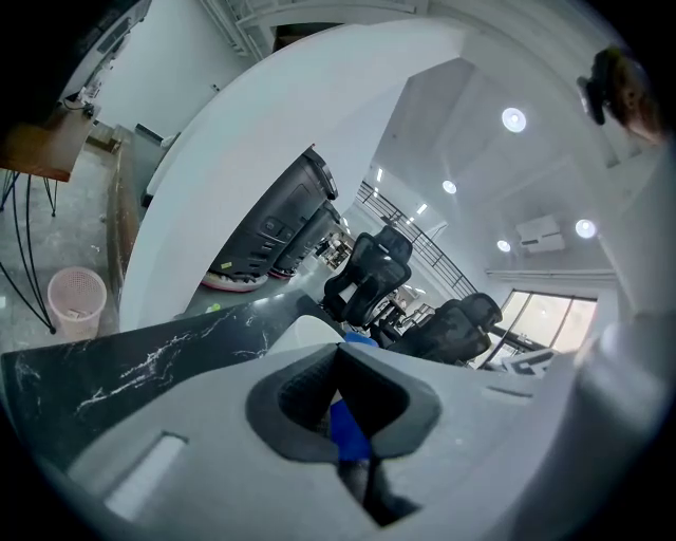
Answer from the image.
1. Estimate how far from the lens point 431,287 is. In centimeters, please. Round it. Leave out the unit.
627
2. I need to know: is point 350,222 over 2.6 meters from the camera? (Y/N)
Y.
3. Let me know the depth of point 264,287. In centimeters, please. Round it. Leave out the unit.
145
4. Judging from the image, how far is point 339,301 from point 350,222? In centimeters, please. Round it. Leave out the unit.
575
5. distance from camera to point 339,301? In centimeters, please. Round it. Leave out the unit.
127
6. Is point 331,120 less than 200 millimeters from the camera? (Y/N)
N.
